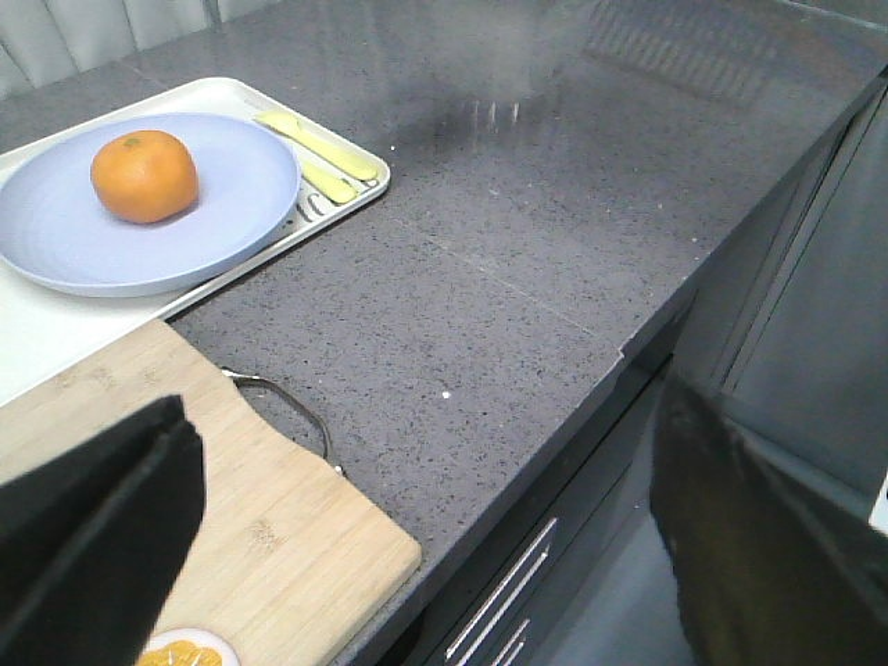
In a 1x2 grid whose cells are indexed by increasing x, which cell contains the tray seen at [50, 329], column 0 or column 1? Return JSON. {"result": "column 0"}
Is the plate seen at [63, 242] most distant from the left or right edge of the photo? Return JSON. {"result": "right"}
